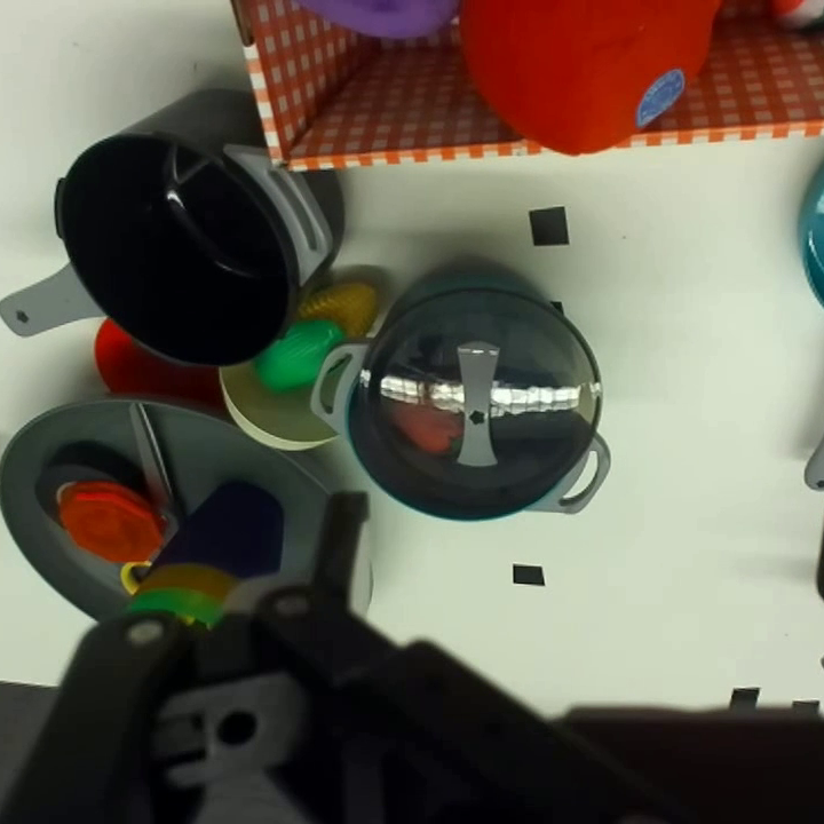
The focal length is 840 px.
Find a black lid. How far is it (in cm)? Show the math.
Position in the image: (425, 457)
Edges: (378, 333), (576, 470)
Size in pixels = sqrt((576 - 378)^2 + (470 - 333)^2) = 241 px
Real size ≈ 11.6 cm
Distance = focal length * real size / size in pixels = 840 * 11.6 / 241 = 40.4 cm
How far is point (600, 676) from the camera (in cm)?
62.7
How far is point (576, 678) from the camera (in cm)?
63.3
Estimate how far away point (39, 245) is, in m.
0.48
